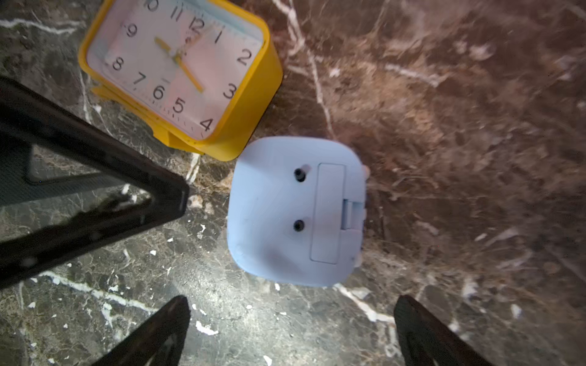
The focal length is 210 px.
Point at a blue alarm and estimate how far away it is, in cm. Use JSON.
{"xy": [294, 212], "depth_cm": 12.7}
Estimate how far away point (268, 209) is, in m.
0.129
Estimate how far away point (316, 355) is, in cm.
16.0
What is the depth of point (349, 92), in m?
0.171
